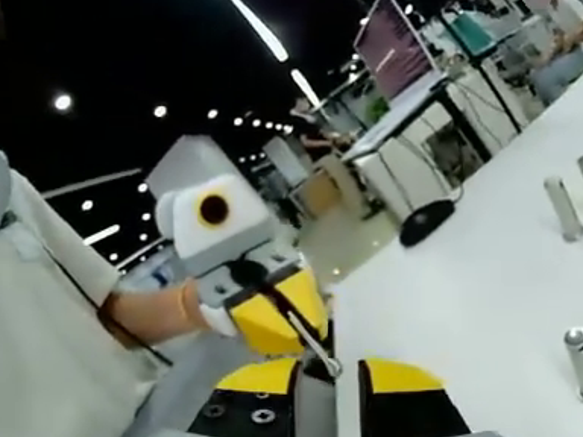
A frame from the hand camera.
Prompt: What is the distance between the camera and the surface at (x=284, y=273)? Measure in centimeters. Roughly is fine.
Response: ~24cm.

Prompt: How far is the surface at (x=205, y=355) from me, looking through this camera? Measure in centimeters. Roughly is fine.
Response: ~31cm.

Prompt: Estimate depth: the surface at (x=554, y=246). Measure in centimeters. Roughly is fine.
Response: ~23cm.

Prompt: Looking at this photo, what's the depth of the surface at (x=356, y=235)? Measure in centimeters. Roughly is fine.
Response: ~353cm.

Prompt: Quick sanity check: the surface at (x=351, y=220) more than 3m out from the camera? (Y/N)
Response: Y.

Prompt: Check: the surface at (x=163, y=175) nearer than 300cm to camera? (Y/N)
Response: N.

